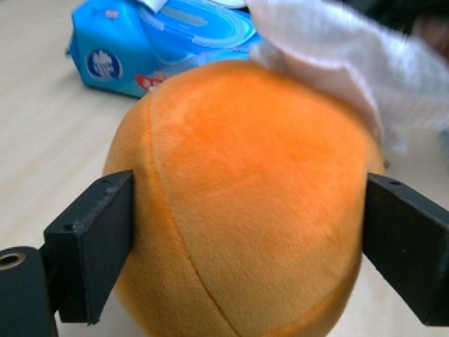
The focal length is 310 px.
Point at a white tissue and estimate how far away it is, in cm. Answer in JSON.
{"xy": [361, 62], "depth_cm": 9.9}
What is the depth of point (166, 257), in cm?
7.7
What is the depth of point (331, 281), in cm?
8.0
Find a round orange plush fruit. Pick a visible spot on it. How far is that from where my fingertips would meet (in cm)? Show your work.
Where the fingertips would meet: pixel (243, 188), depth: about 11.4 cm
Round orange plush fruit: pixel (251, 153), depth: about 8.3 cm
Forward = object depth - fingertip depth = 8.3 - 11.4 = -3.1 cm
Right of the fingertips: about 0.0 cm
Down from the fingertips: about -1.2 cm
Straight-line distance = sqrt(forward^2 + right^2 + down^2) = sqrt((-3.1)^2 + 0.0^2 + (-1.2)^2) = 3.3 cm
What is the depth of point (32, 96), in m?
0.281
